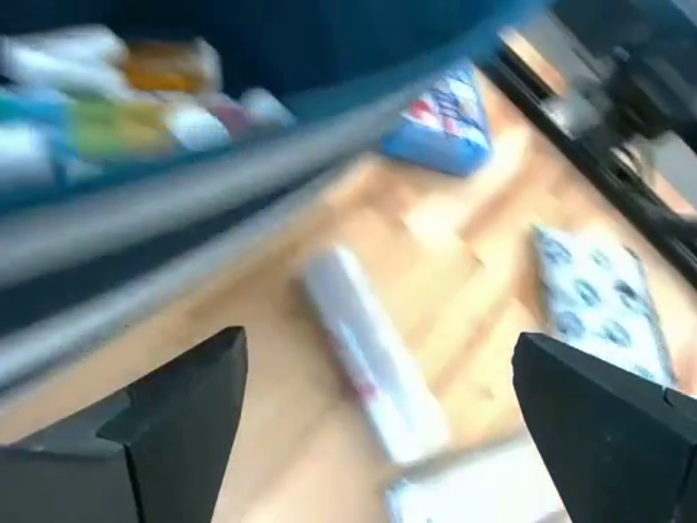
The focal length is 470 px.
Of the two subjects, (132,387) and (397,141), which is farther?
(397,141)

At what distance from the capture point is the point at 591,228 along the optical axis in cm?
59.1

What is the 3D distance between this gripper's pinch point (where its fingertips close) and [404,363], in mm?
237

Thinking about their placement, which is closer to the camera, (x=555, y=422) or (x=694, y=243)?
(x=555, y=422)

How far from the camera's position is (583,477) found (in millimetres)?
81

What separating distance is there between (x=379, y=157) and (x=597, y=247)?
250 mm

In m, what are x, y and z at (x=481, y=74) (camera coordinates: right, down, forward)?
(0.183, -0.258, 0.654)

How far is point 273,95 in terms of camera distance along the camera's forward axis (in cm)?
42.6

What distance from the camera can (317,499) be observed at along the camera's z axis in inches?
11.91

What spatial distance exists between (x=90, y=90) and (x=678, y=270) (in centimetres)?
70.7

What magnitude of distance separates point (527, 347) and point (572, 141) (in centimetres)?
63.2

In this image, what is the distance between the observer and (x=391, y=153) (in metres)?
0.48

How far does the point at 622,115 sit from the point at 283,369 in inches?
21.90

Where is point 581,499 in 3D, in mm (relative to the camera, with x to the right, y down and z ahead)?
(41, 41, 82)

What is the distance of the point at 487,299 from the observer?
17.85 inches

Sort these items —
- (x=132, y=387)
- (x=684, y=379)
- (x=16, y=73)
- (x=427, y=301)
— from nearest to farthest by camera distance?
(x=132, y=387), (x=16, y=73), (x=427, y=301), (x=684, y=379)

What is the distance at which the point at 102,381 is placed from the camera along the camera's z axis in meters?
0.28

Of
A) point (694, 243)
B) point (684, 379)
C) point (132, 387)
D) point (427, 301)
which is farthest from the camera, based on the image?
point (694, 243)

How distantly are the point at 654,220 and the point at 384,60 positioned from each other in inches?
18.68

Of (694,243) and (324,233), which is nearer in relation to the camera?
(324,233)

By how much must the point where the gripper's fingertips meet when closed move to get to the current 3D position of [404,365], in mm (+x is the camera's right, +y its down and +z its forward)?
(32, 55, 228)

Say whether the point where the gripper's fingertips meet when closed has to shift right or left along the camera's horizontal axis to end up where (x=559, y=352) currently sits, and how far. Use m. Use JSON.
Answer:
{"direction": "right", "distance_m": 0.033}

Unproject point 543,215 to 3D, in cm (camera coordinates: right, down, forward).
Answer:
(23.0, -5.4, 56.0)

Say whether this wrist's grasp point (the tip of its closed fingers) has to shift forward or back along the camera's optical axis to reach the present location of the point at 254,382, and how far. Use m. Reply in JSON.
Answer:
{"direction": "forward", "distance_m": 0.210}

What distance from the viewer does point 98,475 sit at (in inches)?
1.97

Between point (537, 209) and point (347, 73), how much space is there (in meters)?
0.30

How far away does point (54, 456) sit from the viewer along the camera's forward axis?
0.04m
